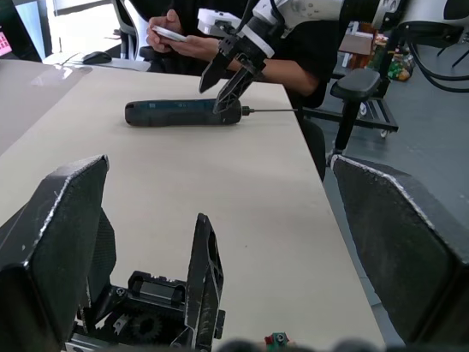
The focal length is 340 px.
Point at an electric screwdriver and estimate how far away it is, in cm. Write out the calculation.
Location: (162, 112)
Edge pixels: (209, 99), (210, 125)
Apparent size = √((210 − 209)² + (125 − 99)²) = 26 px
True size ≈ 3.7 cm
Depth = focal length × true size / apparent size = 340 × 3.7 / 26 = 48.4 cm
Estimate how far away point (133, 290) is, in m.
0.19
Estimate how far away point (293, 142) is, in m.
0.47
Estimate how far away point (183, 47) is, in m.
0.84
